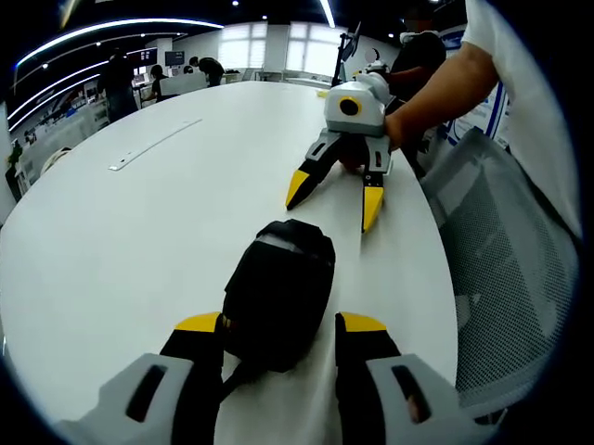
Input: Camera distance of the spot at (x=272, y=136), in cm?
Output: 38.7 cm or so.
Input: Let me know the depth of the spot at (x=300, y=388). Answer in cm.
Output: It's about 10.2 cm away.
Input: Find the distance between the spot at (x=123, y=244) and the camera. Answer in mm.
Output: Close to 161 mm.
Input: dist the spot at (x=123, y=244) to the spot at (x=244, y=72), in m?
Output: roughly 6.089 m
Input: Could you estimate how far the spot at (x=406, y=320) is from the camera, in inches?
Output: Its depth is about 5.7 in.
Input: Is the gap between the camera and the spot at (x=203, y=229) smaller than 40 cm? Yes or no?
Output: yes
